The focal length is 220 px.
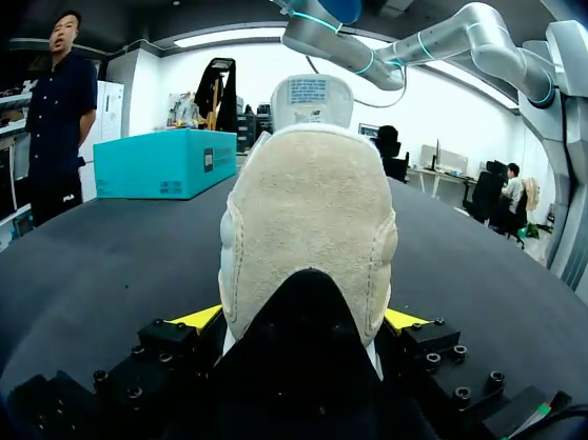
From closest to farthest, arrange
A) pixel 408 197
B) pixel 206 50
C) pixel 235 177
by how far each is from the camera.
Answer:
pixel 408 197 → pixel 235 177 → pixel 206 50

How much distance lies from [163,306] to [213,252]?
9.4 cm

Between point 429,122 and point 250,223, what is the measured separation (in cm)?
376.5

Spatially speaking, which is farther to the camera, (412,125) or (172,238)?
(412,125)

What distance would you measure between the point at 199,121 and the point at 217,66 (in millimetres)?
963

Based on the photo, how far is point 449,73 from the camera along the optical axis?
7.192 feet

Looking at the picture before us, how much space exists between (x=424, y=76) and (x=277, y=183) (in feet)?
12.83

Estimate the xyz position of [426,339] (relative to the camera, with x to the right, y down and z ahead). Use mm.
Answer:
(48, 43, 62)

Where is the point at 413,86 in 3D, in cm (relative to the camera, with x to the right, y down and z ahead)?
(181.0, -206.6, 260.7)

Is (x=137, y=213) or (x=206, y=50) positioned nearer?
(x=137, y=213)

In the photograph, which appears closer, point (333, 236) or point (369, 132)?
point (333, 236)

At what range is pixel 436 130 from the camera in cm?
280.7

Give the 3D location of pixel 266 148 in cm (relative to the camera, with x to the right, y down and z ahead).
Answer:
(-1.0, -2.6, 7.8)

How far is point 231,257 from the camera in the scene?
0.08 m

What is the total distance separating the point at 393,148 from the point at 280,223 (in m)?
1.99

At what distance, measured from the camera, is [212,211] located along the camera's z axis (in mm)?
352

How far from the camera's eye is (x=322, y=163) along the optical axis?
2.97 inches

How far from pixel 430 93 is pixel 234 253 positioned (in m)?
3.89

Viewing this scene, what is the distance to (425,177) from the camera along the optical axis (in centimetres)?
282.0

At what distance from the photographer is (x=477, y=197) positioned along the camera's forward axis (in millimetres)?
2218

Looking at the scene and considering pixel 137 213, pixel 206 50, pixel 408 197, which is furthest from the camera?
pixel 206 50

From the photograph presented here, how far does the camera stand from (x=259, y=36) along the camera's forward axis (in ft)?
7.61

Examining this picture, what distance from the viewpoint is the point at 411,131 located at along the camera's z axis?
2.85 metres
